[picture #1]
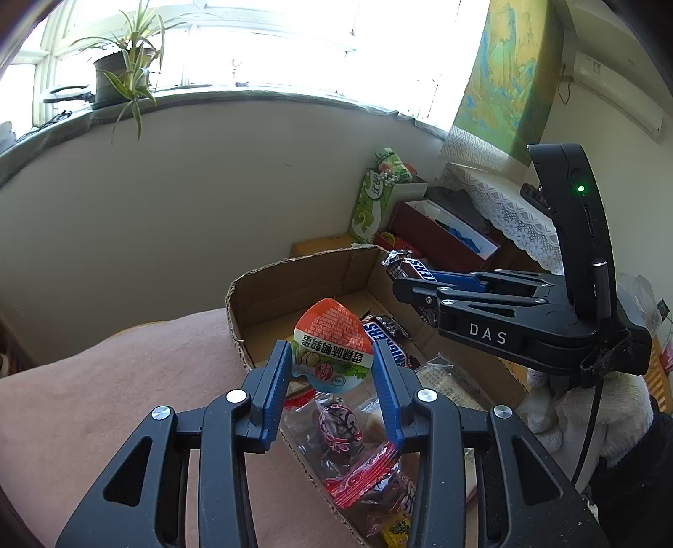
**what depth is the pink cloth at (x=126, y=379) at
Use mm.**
About 162 mm.

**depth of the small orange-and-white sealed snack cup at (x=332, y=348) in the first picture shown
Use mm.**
About 116 mm.

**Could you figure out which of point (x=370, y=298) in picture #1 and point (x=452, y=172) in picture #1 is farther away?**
Point (x=452, y=172) in picture #1.

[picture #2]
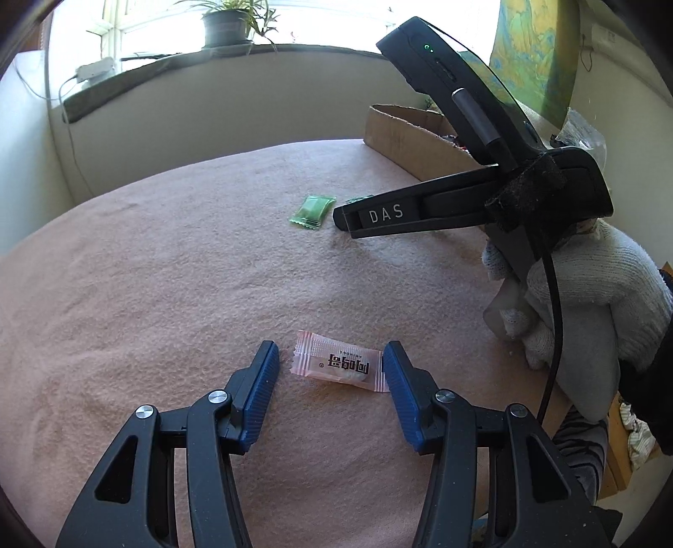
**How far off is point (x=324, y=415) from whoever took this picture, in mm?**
About 104 mm.

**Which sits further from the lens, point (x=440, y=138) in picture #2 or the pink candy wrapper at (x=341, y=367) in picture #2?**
Point (x=440, y=138) in picture #2.

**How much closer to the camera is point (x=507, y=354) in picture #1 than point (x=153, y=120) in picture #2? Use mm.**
347 mm.

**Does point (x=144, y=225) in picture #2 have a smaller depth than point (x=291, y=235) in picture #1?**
Yes.

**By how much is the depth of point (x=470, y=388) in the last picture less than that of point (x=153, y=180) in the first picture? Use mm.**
300 mm.

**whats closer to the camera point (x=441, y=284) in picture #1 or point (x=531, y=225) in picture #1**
Point (x=441, y=284) in picture #1.

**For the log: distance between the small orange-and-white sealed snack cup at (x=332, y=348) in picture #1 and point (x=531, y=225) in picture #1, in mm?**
About 984 mm.

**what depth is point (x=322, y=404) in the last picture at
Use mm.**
About 107 mm.

